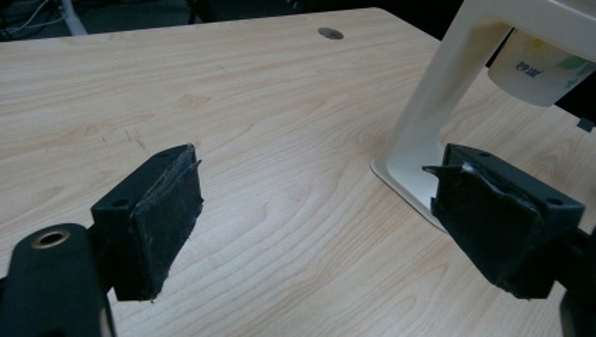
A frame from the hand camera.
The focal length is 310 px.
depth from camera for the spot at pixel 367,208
11.4 inches.

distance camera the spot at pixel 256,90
15.2 inches.

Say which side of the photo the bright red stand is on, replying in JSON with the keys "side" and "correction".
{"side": "right", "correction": "The stand is off-white, not bright red."}

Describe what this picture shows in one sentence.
Two dark gripper fingers reach over a pale wood-grain table, with an off-white stand and a white cup with blue writing at the right.

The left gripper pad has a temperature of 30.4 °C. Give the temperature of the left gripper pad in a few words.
30.4 °C

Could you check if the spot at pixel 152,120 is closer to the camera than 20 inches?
Yes.

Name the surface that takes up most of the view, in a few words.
A light wood-grain tabletop

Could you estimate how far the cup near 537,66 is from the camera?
8.2 inches.

